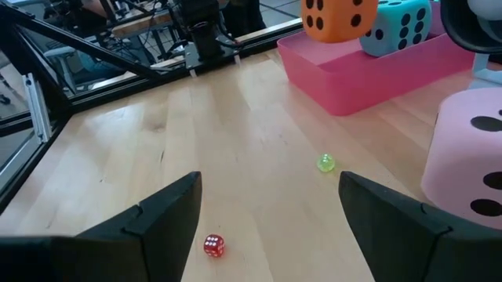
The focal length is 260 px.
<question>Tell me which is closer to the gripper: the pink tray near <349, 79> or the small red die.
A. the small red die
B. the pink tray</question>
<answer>A. the small red die</answer>
